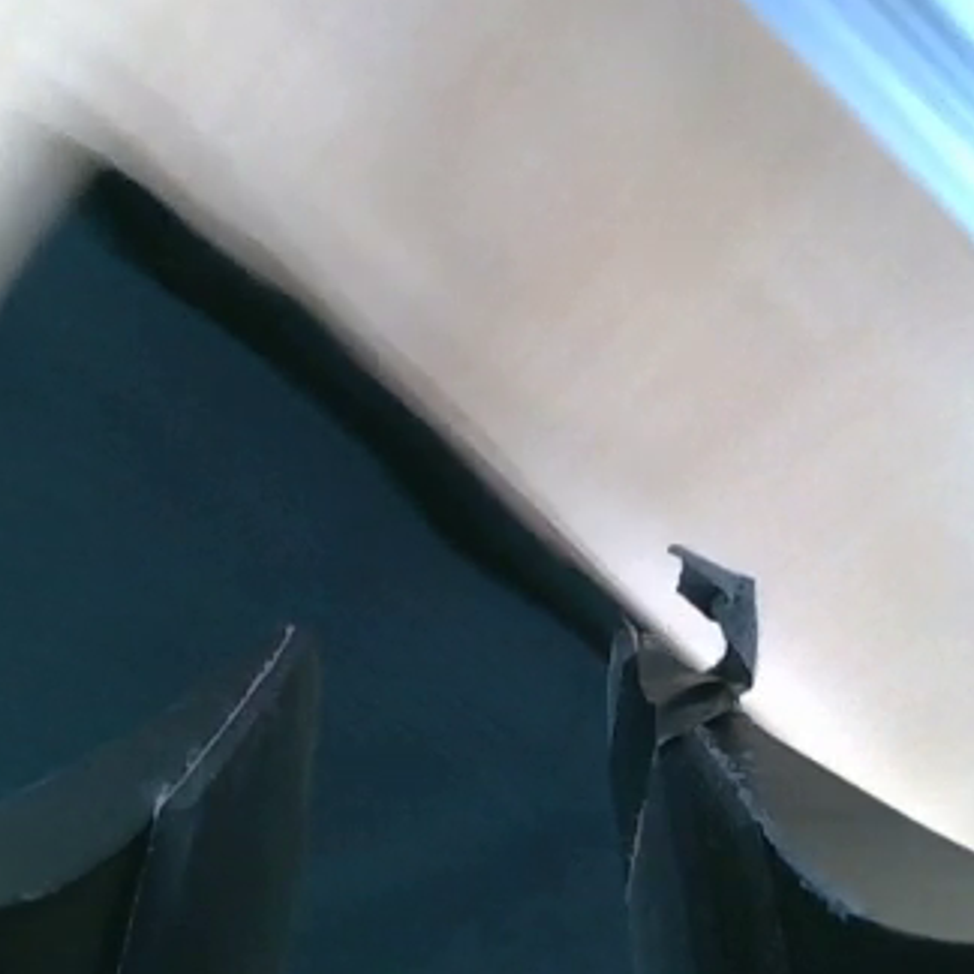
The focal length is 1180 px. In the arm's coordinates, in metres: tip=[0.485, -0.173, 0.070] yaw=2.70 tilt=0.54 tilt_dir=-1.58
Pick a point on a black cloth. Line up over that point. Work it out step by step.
Black cloth: pixel (151, 476)
Going straight down, the gripper lands at: (539, 514)
Offset right in the image ~ -0.071 m
Offset up in the image ~ 0.000 m
Image right, in the arm's axes = (cos(yaw), sin(yaw)) = (cos(2.70), sin(2.70)) = (-0.904, 0.427)
Image up, in the arm's axes = (-sin(yaw), cos(yaw)) = (-0.427, -0.904)
Move = offset right * image right + offset up * image up = -0.071 * (-0.904, 0.427) + 0.000 * (-0.427, -0.904) = (0.064, -0.030) m
Goal = tip + move = (0.485, -0.173) + (0.064, -0.030) = (0.549, -0.203) m
Length of the move = sqrt(0.064**2 + (-0.030)**2) = 0.071 m
Lined up to begin with (within 0.02 m)? 0.071 >= 0.02, so no
